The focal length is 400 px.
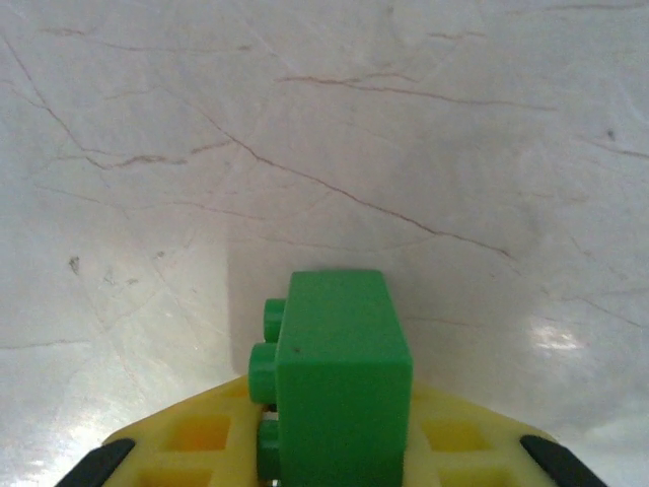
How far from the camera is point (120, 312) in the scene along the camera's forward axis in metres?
0.10

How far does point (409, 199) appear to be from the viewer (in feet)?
0.25

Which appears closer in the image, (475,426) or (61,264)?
(475,426)

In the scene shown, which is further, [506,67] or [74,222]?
[74,222]

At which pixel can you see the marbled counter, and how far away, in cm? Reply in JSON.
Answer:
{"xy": [406, 121], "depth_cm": 7.3}

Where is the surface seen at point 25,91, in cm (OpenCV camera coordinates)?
(-6.5, -3.4, 8.7)

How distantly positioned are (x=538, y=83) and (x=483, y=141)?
0.041 ft

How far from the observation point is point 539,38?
0.06m

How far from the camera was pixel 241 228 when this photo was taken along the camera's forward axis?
87 millimetres

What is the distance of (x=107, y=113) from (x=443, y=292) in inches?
3.17

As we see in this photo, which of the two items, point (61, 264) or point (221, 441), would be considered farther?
point (61, 264)

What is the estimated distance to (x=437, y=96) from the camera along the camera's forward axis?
2.77 inches

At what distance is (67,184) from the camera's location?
93 millimetres

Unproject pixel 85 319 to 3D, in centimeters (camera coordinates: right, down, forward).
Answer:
(-6.2, 2.0, 10.5)

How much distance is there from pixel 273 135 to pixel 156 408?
82 mm

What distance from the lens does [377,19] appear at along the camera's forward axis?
0.225 ft

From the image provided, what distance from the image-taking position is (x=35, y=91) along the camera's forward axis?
0.09 m
